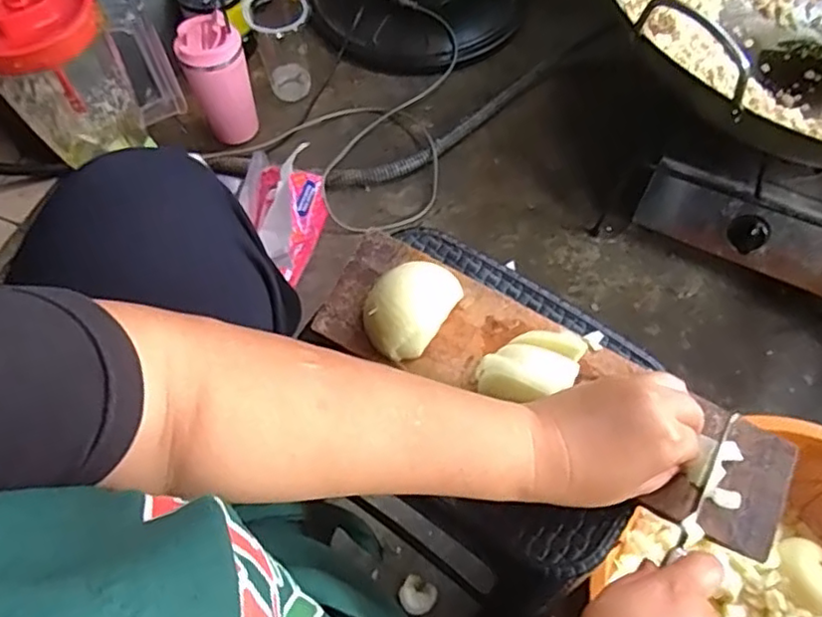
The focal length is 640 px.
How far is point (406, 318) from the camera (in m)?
0.45
